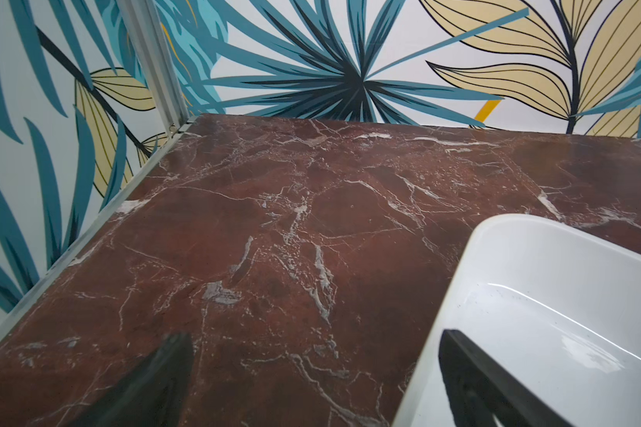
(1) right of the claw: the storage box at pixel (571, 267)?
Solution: yes
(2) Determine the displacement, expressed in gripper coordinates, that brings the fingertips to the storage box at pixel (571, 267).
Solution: 18.1 cm right; 3.8 cm down; 7.8 cm forward
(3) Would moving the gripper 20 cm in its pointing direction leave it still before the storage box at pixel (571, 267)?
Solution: no
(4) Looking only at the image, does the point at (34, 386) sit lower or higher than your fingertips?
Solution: lower
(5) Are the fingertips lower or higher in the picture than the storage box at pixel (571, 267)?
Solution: lower
